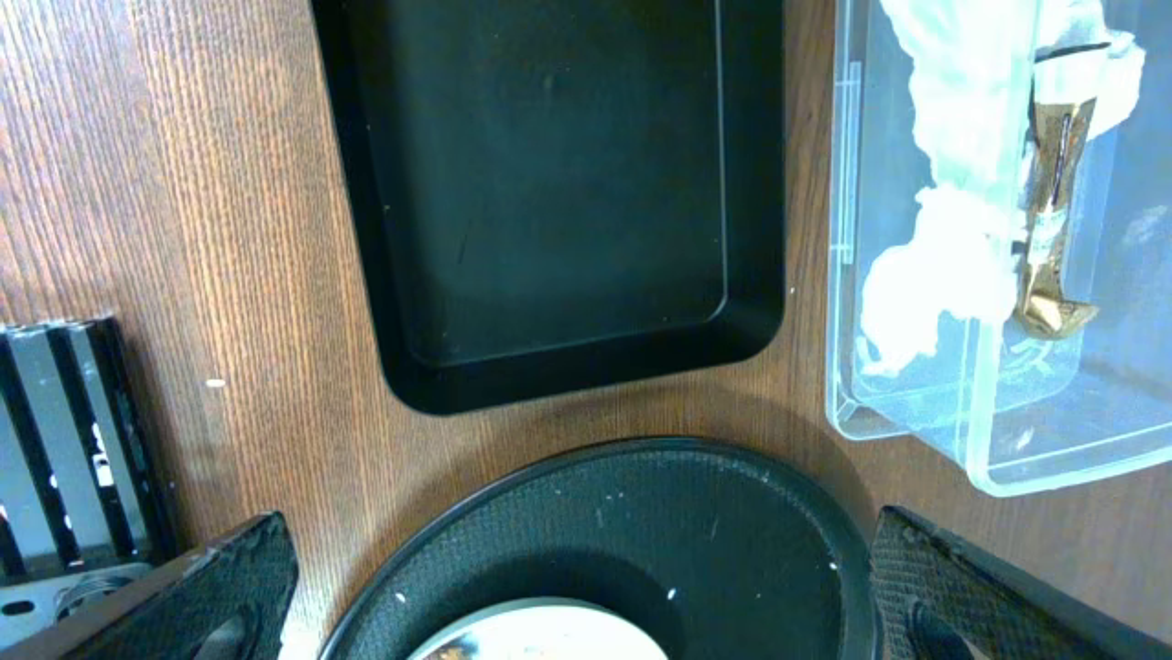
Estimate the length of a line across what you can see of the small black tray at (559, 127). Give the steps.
Real span ≈ 20.1 cm
Opposite edges: (352, 207), (782, 207)
Apparent span = 782 - 352 = 430 px
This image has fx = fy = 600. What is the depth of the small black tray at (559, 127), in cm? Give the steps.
Distance = focal length × real span / apparent span = 600 × 20.1 / 430 = 28.0 cm
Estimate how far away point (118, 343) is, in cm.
25.2
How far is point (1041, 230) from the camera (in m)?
0.324
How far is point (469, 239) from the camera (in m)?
0.281
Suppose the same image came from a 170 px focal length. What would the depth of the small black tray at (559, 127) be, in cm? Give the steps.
Distance = focal length × real span / apparent span = 170 × 20.1 / 430 = 7.9 cm
